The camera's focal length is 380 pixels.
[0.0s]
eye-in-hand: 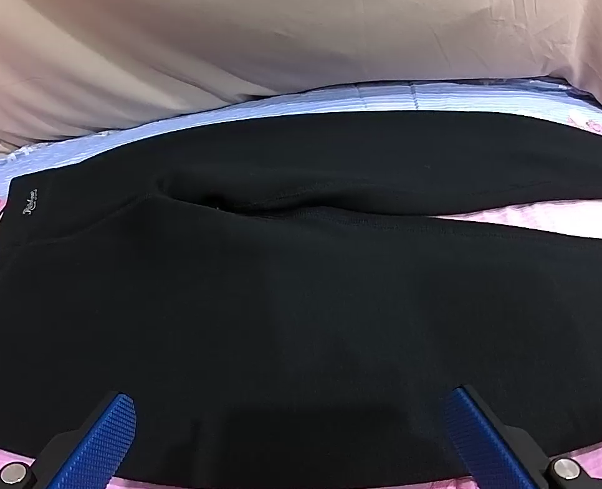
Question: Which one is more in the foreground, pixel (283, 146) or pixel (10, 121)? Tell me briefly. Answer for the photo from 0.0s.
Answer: Looks like pixel (283, 146).

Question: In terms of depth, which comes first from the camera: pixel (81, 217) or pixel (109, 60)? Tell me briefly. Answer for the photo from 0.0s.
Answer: Pixel (81, 217), I think.

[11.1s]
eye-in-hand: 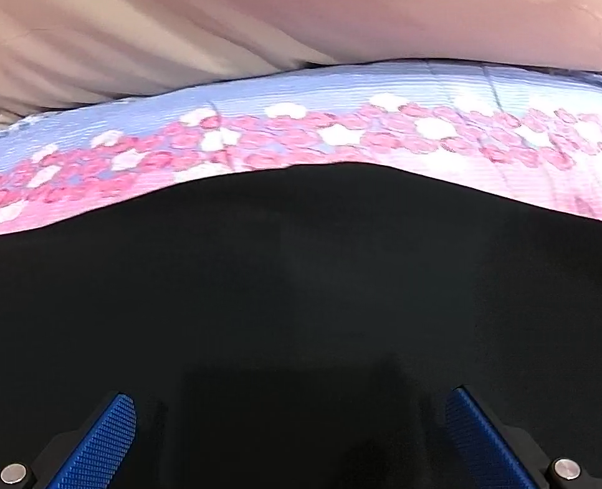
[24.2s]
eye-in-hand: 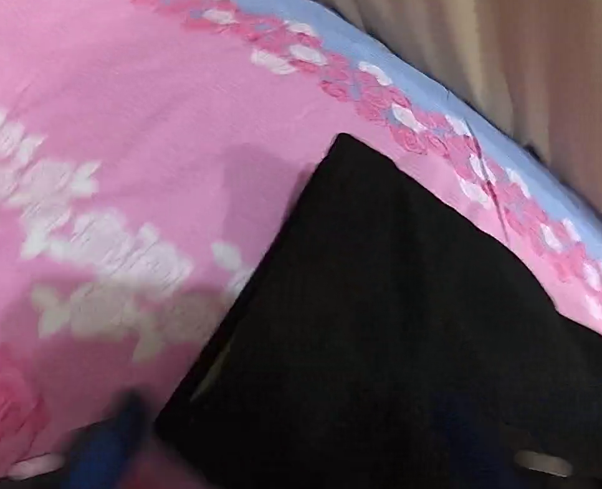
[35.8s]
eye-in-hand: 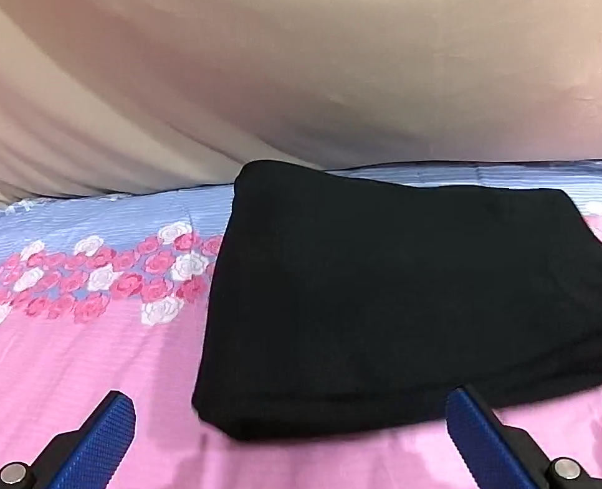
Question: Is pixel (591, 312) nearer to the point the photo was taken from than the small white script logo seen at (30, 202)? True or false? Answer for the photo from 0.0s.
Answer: true

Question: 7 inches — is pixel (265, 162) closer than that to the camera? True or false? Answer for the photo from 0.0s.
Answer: false

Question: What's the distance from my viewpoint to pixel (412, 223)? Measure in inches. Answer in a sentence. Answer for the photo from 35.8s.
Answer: It's roughly 10.4 inches from the lens.

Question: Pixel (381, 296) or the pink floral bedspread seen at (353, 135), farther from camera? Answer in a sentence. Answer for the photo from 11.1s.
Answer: The pink floral bedspread seen at (353, 135) sits farther back.

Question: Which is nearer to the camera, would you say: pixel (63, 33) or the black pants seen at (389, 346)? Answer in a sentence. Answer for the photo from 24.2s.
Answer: The black pants seen at (389, 346) are nearer the lens.

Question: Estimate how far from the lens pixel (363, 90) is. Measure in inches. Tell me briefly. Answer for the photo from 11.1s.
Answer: Depth: 15.9 inches.

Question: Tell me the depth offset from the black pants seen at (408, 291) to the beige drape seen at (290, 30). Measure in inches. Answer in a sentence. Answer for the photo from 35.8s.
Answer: It's 2.3 inches deeper.

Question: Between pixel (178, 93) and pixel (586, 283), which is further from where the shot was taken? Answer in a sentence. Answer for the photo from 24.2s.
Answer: Pixel (586, 283) is further.

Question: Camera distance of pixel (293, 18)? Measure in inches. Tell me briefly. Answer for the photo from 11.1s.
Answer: Maybe 14.3 inches.

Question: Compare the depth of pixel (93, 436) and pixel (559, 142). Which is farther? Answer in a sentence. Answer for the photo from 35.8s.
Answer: Pixel (559, 142) is farther.

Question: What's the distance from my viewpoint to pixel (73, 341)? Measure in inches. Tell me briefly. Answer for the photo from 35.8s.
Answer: Depth: 10.7 inches.

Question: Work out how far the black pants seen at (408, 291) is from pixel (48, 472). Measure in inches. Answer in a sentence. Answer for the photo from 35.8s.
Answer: That's roughly 8.0 inches.

